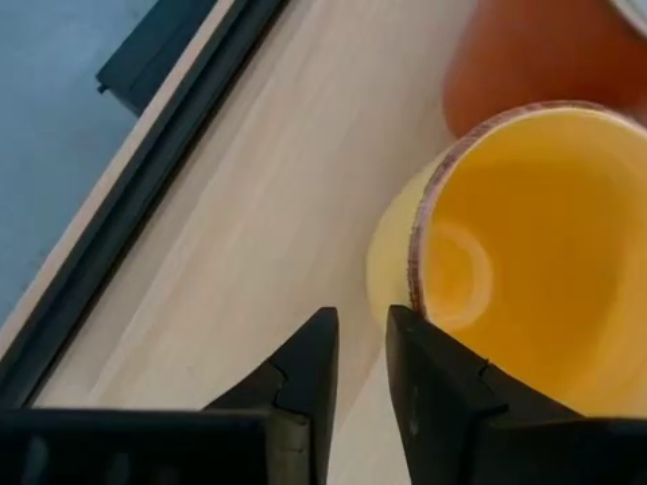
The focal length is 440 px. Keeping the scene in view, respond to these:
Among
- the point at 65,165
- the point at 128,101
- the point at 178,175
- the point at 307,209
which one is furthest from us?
the point at 65,165

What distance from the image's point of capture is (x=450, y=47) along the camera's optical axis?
22.7 cm

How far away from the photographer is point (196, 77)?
0.245 meters

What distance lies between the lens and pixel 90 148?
42.97 inches

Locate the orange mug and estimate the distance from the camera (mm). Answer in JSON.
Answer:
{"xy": [518, 74], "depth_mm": 140}

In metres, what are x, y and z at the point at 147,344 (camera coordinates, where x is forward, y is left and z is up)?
(0.203, 0.083, -0.048)

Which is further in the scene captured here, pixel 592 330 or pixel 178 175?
pixel 178 175

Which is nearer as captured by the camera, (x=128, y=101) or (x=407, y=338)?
(x=407, y=338)

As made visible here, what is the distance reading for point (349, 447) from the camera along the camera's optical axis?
0.203 m

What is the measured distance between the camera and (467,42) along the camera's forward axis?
0.573 ft

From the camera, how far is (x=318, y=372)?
0.068 meters

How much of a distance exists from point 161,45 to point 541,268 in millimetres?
640

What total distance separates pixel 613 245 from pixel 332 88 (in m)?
0.146

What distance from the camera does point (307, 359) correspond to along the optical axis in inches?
2.87

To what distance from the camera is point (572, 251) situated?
0.146 metres

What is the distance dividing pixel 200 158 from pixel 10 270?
106.6 centimetres

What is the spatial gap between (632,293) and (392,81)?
0.485ft

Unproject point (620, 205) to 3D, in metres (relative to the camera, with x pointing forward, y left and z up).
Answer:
(0.127, -0.086, 0.011)
